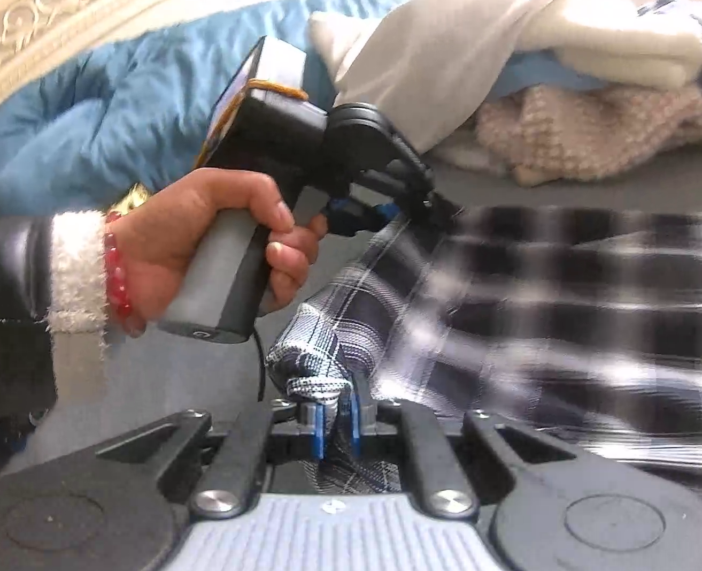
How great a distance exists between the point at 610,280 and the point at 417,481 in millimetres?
224

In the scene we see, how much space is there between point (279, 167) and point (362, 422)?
0.156 meters

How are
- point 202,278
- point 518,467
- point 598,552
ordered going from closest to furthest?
point 598,552 < point 518,467 < point 202,278

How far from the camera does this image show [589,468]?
0.063 metres

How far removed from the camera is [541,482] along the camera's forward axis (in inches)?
2.42

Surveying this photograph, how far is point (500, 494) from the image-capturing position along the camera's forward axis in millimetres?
67

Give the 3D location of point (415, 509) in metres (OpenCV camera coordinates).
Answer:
(0.011, 0.038, 0.060)

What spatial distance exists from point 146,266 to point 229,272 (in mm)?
53

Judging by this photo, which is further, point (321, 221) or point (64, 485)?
point (321, 221)

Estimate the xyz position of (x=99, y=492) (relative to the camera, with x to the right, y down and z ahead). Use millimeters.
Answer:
(-46, 37, 54)

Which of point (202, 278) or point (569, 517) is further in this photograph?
point (202, 278)

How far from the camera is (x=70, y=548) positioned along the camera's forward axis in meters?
0.039

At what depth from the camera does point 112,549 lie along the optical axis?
42mm

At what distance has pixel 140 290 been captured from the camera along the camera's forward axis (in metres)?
0.191

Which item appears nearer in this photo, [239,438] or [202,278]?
[239,438]

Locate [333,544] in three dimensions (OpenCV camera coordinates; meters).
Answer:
(-0.002, 0.039, 0.051)

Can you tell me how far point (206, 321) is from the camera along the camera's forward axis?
0.168 meters

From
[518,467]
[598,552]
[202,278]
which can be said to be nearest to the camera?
[598,552]

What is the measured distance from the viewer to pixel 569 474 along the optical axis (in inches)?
2.46

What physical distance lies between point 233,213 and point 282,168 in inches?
1.58

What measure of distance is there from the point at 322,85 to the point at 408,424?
586 millimetres

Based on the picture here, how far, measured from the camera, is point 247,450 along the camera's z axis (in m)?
0.076
